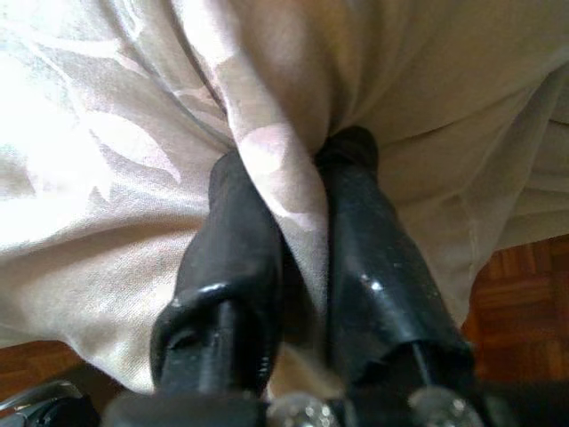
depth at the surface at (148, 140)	9 centimetres
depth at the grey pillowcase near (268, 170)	6 centimetres
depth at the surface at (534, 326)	87 centimetres
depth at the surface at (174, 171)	9 centimetres
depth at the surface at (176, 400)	5 centimetres
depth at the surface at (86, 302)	10 centimetres
